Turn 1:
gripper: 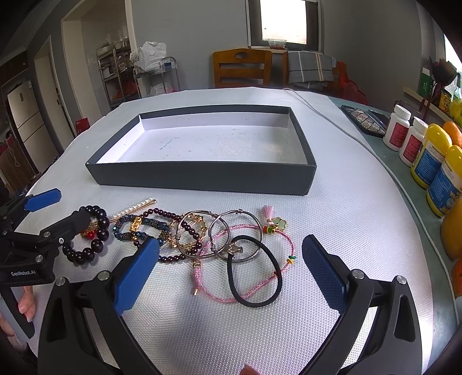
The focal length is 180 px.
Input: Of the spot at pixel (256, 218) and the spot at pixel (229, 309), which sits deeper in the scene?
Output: the spot at pixel (256, 218)
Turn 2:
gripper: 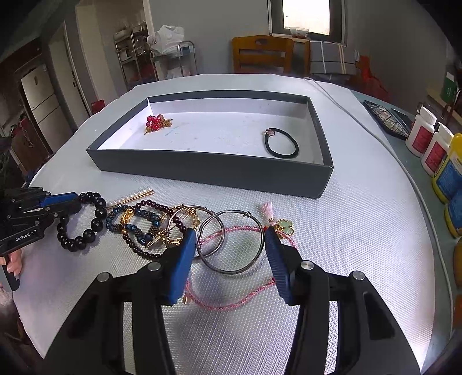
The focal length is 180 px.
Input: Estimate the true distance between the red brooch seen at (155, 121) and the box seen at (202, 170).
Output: 16.4 centimetres
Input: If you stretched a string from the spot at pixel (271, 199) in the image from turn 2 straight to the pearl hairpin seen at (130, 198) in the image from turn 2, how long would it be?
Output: 14.4 centimetres
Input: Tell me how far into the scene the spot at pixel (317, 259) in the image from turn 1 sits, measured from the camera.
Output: 8.4 centimetres
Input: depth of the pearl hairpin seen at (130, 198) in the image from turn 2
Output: 16.9 centimetres
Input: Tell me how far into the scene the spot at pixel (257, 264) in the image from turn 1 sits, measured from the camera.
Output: 13.3 centimetres
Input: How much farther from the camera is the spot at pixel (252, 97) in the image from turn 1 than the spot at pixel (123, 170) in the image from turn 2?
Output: 24.3 centimetres
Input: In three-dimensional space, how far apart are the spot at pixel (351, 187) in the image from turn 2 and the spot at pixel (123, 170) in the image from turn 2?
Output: 27.0 centimetres
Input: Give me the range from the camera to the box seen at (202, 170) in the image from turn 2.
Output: 16.0 centimetres
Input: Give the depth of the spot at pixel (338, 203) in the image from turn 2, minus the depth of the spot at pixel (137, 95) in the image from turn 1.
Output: -179.1 centimetres
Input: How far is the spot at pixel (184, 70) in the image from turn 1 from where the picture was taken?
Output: 109.0 centimetres
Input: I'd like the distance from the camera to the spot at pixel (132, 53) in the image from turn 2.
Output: 156.2 centimetres
